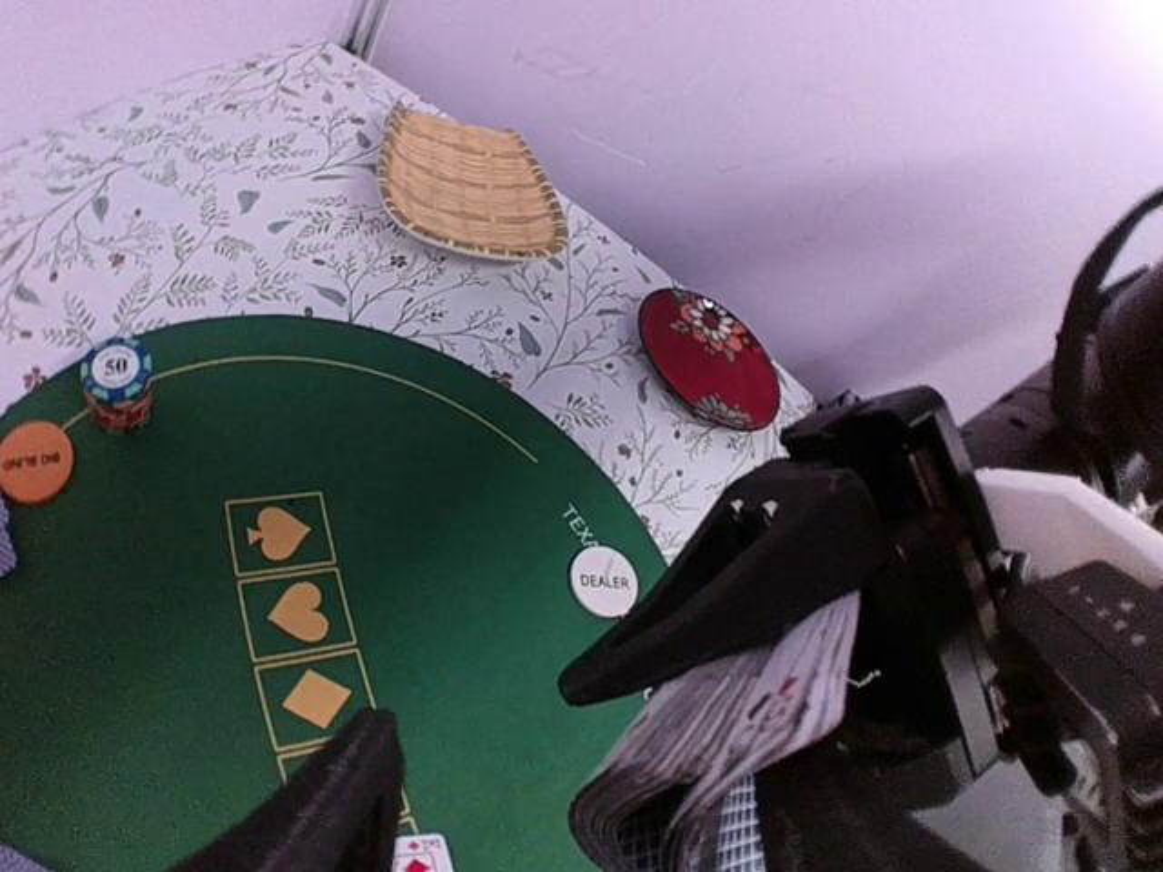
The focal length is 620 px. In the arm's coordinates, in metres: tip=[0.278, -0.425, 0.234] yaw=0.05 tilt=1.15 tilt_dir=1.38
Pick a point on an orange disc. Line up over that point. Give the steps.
Orange disc: pixel (39, 449)
Going straight down, the gripper lands at: (361, 786)
Offset right in the image ≈ -0.211 m
Offset up in the image ≈ 0.125 m
Image right, in the arm's axes = (cos(yaw), sin(yaw)) = (cos(0.05), sin(0.05)) = (0.999, 0.050)
Image up, in the arm's axes = (-sin(yaw), cos(yaw)) = (-0.050, 0.999)
Move = offset right × image right + offset up × image up = -0.211 × (0.999, 0.050) + 0.125 × (-0.050, 0.999) = (-0.217, 0.114) m
Goal = tip + move = (0.278, -0.425) + (-0.217, 0.114) = (0.061, -0.311) m
Distance to move = √((-0.217)² + 0.114²) = 0.245 m
Lined up before moving (within 0.02 m)? 0.245 ≥ 0.02, so no
